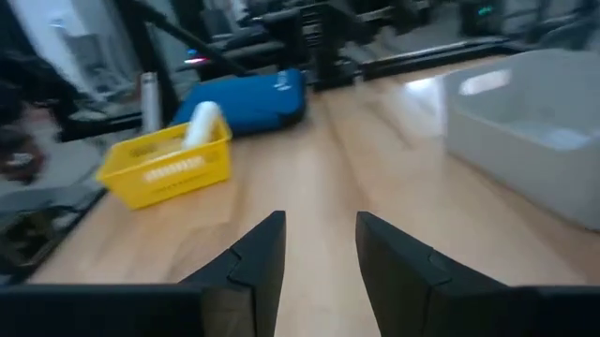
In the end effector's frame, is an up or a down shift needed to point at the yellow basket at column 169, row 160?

The gripper should go down.

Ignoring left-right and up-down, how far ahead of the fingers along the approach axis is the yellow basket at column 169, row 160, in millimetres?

233 mm ahead.

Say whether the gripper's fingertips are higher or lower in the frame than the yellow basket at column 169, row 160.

The gripper's fingertips are lower in the frame.

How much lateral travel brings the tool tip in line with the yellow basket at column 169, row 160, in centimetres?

I'd say 15.8 cm to the left.

